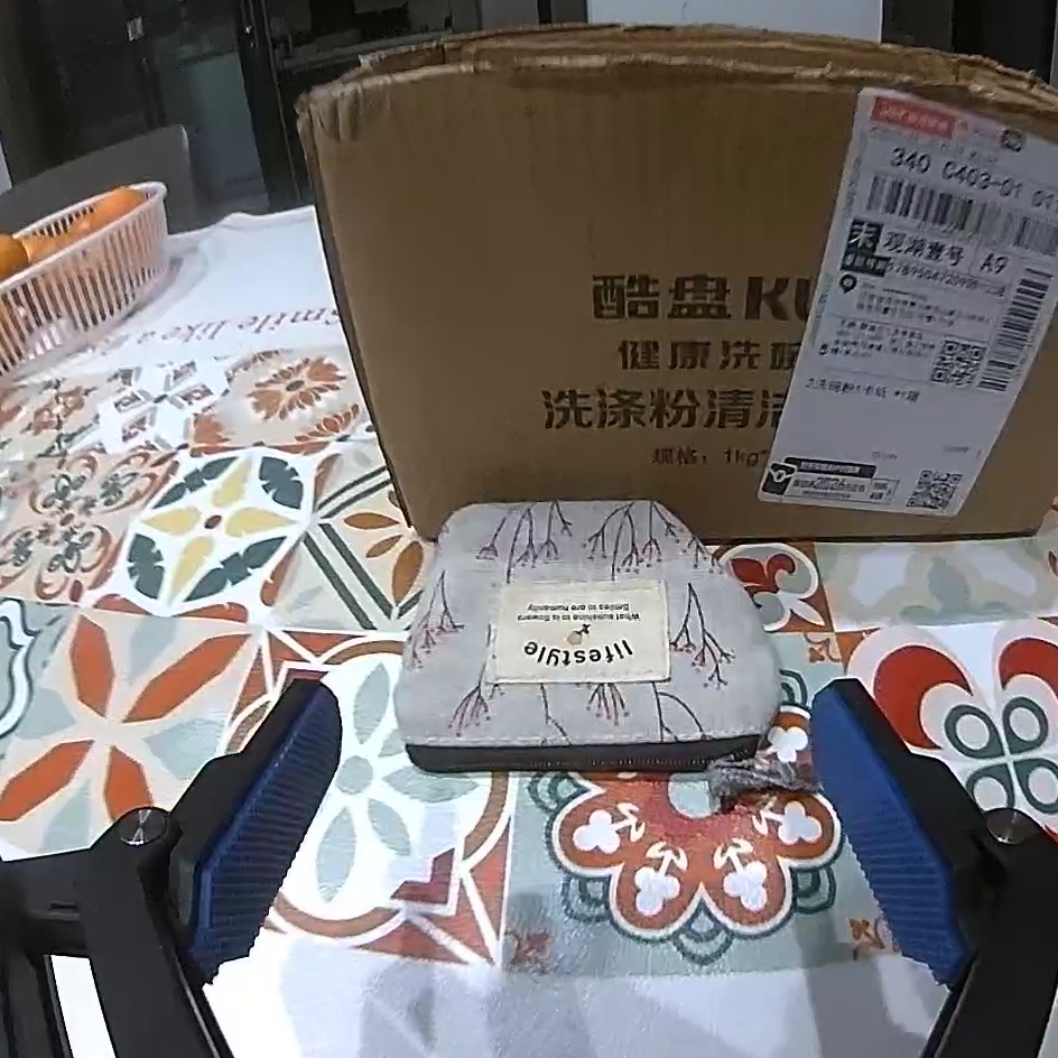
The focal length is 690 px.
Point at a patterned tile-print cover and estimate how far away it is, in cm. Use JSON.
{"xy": [31, 599], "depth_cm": 22.2}
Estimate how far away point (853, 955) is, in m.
0.125
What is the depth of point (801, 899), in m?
0.138
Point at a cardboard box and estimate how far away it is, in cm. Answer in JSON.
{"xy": [511, 188], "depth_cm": 14.7}
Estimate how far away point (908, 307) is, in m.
0.160
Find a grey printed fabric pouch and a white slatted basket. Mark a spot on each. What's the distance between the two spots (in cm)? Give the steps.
Grey printed fabric pouch: pixel (579, 633), depth ≈ 18.2 cm
White slatted basket: pixel (56, 305), depth ≈ 37.8 cm
Difference across the image ≈ 41.4 cm
Depth difference = 37.8 - 18.2 = 19.6 cm
Straight-line distance = √(difference across the image² + depth difference²) = √(41.4² + 19.6²) = 45.8 cm
